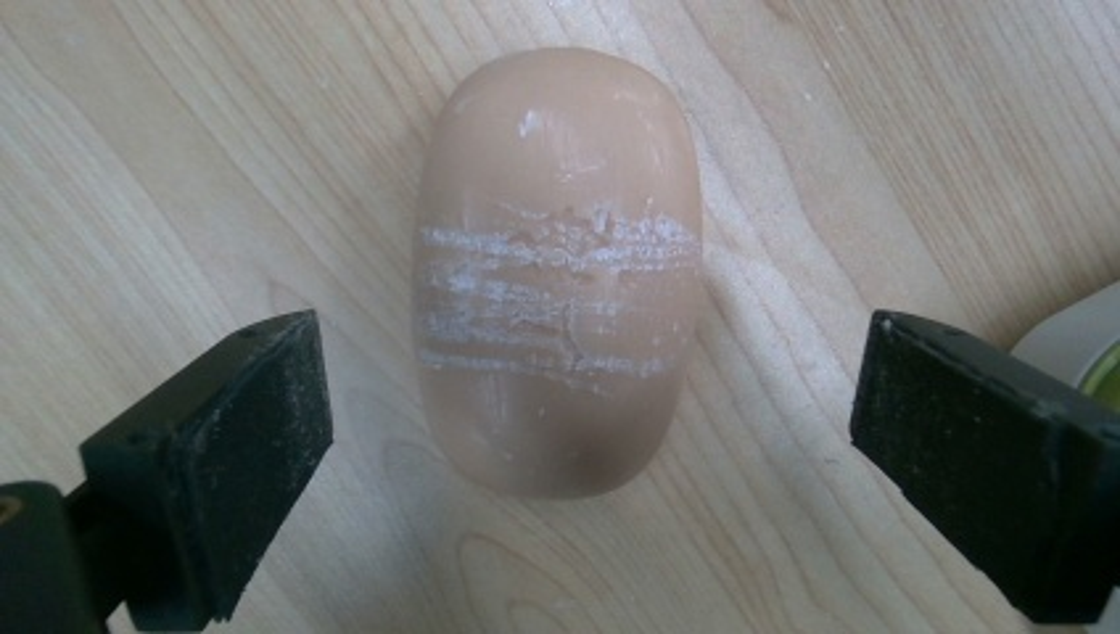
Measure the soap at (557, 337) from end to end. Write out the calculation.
Actual span ≈ 8.9 cm
Edges: (557, 48), (557, 495)
Apparent span = 495 - 48 = 447 px
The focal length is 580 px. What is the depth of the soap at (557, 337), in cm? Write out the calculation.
Depth = focal length * actual span / apparent span = 580 * 8.9 / 447 = 11.5 cm
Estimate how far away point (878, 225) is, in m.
0.131
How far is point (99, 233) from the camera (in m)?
0.131
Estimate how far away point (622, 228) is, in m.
0.106
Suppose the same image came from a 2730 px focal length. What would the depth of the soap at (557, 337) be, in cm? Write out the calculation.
Depth = focal length * actual span / apparent span = 2730 * 8.9 / 447 = 54.4 cm
